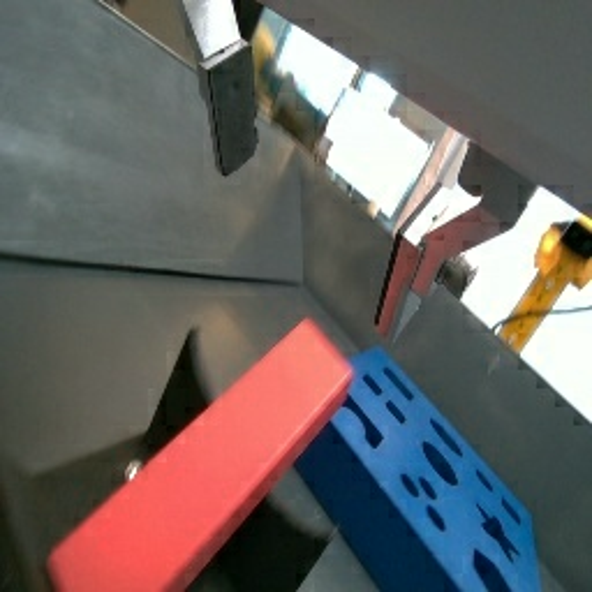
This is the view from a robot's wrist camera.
### How far off is point 158,86 from whoever took this picture? Reply in plain English.
Measured from the camera, point 158,86 is 16 inches away.

### Quick one: point 216,567 nearer the lens than point 456,570?
Yes.

### Does the camera see point 49,331 at a greater distance than point 465,419?
No.

### the depth at point 505,465? Reply in plain English.
Along the camera's viewing axis, point 505,465 is 20 inches out.

### Point 158,86 from point 49,331, distance? Reply in plain English.
Point 158,86 and point 49,331 are 10 inches apart.

### How much distance separates the camera from point 126,304? Reply in plain English.
Point 126,304 sits 13 inches from the camera.

